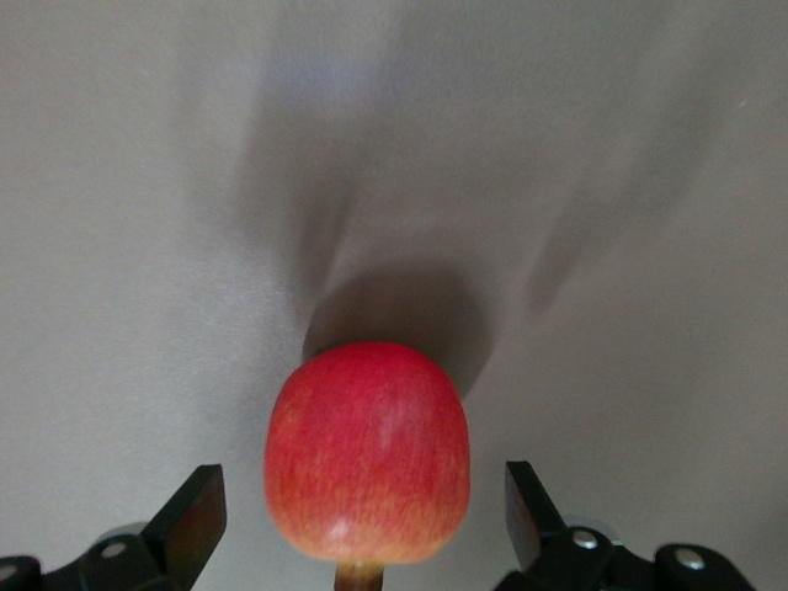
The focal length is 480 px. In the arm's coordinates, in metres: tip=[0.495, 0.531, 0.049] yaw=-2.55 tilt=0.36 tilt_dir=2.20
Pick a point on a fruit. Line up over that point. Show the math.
Fruit: at (367, 452)
Going straight down, the gripper lands at: (365, 470)
Gap right in the image ~ 0.002 m
Gap up in the image ~ 0.023 m
Image right, in the arm's axes = (cos(yaw), sin(yaw)) = (cos(-2.55), sin(-2.55)) = (-0.830, -0.558)
Image up, in the arm's axes = (-sin(yaw), cos(yaw)) = (0.558, -0.830)
Move = gap right * image right + gap up * image up = 0.002 * (-0.830, -0.558) + 0.023 * (0.558, -0.830) = (0.011, -0.020) m
Goal = tip + move = (0.495, 0.531) + (0.011, -0.020) = (0.506, 0.511) m
Distance to move = sqrt(0.011**2 + (-0.020)**2) = 0.023 m
Lined up before the move (within 0.02 m)? 0.023 >= 0.02, so no
